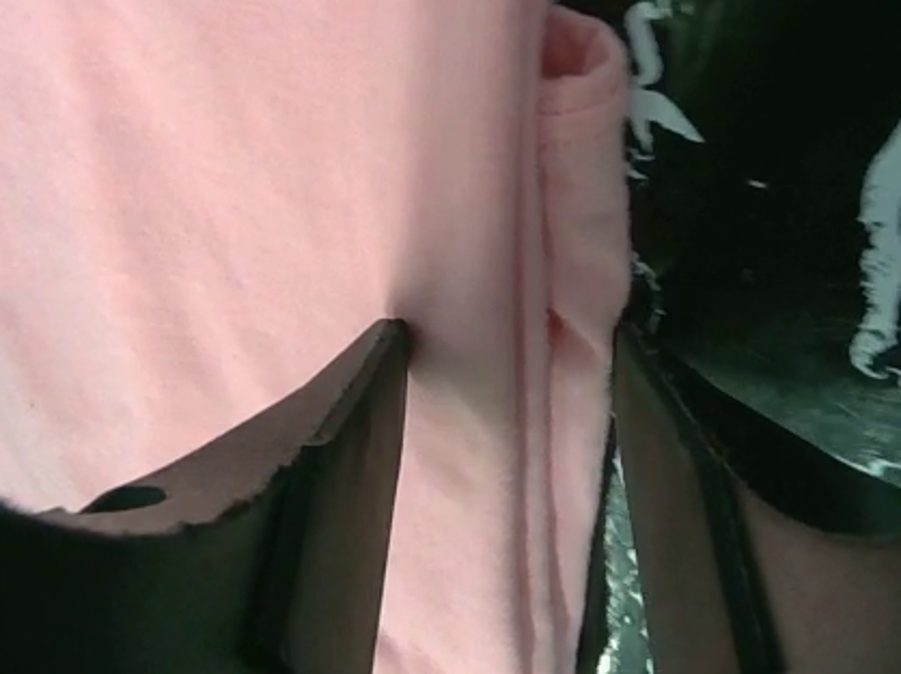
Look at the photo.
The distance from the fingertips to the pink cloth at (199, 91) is 6.8 cm.
